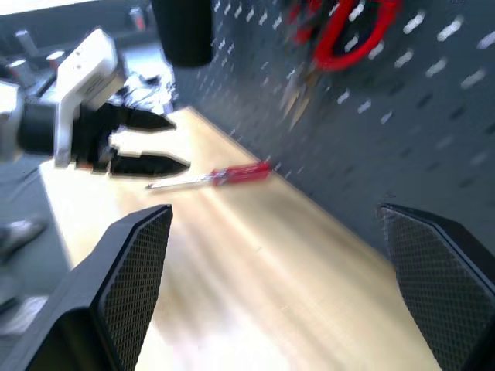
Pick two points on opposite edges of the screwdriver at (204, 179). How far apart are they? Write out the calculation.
Physical span ≈ 18.2 cm
Endpoints: (149, 189), (271, 169)
Apparent span = √((271 - 149)² + (189 - 169)²) = 124 px
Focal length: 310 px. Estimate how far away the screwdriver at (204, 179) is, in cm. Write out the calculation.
Distance from the camera = focal length · physical span / apparent span = 310 · 18.2 / 124 = 45.5 cm
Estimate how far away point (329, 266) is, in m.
0.333
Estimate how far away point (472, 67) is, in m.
0.175
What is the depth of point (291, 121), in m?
0.344
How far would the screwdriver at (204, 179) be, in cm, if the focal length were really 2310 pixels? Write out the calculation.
Distance from the camera = focal length · physical span / apparent span = 2310 · 18.2 / 124 = 339.0 cm
